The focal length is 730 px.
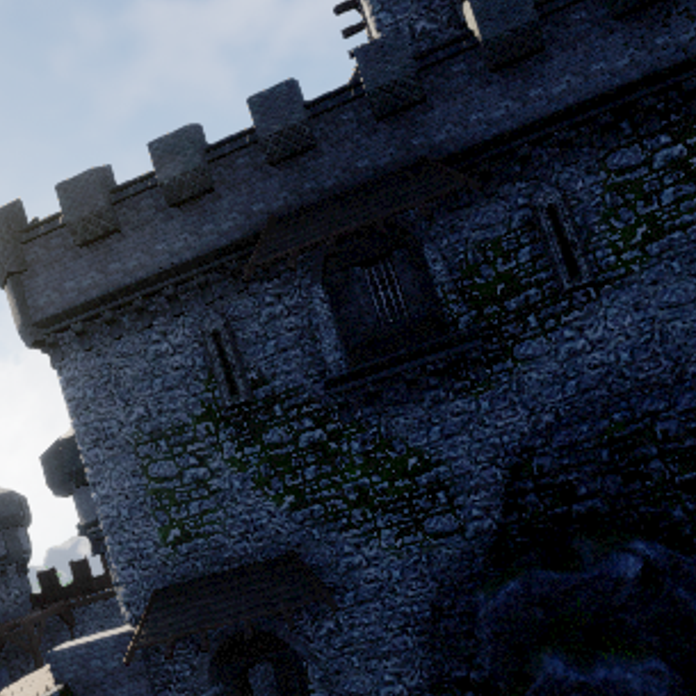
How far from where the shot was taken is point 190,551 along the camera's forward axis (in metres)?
19.9

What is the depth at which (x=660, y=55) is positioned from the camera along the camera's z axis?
18.7 meters

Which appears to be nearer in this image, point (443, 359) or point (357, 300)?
point (443, 359)

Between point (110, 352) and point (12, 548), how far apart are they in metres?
20.4

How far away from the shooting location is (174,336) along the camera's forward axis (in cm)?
2059

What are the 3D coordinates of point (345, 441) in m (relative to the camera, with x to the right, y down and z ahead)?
(-0.11, 2.58, 19.47)

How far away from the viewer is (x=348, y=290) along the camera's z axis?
66.4 ft

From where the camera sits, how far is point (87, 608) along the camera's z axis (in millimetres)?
35903

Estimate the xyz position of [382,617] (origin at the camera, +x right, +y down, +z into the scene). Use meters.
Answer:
(0.87, 7.18, 18.86)

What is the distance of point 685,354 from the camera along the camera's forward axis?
18.3 m

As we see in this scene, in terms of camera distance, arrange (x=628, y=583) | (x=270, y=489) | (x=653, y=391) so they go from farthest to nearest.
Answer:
(x=270, y=489) > (x=653, y=391) > (x=628, y=583)

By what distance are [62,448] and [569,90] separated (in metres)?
19.4

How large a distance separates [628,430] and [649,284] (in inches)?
142

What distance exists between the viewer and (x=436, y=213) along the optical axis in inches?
773

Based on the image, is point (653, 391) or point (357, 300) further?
point (357, 300)

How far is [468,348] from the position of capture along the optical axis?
18.7 meters

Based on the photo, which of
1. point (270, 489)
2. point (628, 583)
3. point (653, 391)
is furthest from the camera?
point (270, 489)

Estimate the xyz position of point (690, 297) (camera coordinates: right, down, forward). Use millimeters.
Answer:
(8116, -1091, 18390)

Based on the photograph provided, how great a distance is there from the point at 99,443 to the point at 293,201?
29.1 feet

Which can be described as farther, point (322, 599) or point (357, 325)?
point (357, 325)

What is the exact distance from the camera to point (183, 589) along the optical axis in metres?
19.7

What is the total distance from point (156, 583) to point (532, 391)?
11.6 m

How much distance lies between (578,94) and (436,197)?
4.15m
